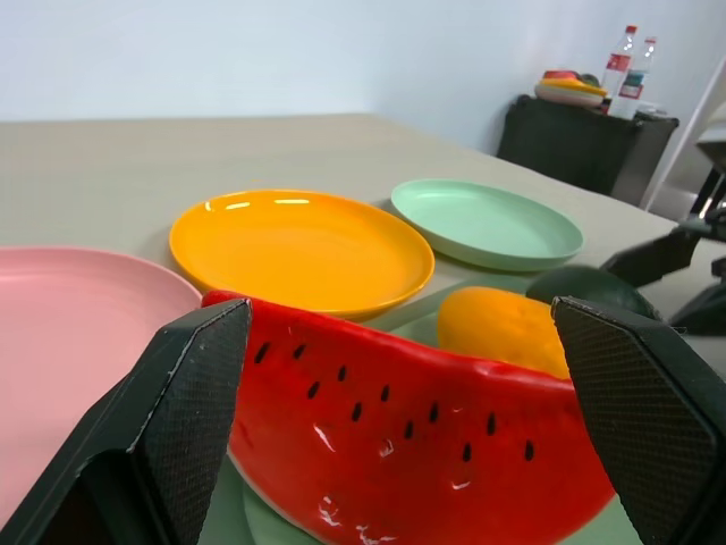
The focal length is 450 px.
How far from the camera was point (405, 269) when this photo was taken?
0.341m

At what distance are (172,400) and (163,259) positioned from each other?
0.280 metres

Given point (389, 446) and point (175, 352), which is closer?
point (175, 352)

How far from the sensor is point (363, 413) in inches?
5.50

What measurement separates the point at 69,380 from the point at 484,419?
0.611 feet

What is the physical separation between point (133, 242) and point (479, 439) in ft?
0.989

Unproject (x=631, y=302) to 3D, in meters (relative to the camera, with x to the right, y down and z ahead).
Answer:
(0.153, 0.016, 0.253)

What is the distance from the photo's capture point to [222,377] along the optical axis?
8.3 centimetres

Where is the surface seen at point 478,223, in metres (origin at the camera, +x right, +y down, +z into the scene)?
(0.119, -0.054, 0.465)

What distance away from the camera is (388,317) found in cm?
28.2

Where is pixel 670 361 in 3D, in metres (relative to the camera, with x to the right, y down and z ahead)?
(0.046, 0.013, 0.066)

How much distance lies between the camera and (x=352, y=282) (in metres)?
0.320

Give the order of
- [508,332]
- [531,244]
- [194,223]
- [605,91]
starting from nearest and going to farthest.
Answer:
[508,332]
[194,223]
[531,244]
[605,91]

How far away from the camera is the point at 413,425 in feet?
0.448

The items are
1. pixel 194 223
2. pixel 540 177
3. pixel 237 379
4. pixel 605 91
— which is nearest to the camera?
pixel 237 379

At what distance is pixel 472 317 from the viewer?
22.1 centimetres

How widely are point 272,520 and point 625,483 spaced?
4.77 inches

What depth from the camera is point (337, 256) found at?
35.5 centimetres

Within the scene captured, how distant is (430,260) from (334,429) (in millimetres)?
210

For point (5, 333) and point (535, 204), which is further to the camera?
point (535, 204)

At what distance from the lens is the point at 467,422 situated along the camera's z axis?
0.133 m

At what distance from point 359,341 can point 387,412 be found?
0.078 feet

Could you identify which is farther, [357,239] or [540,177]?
[540,177]
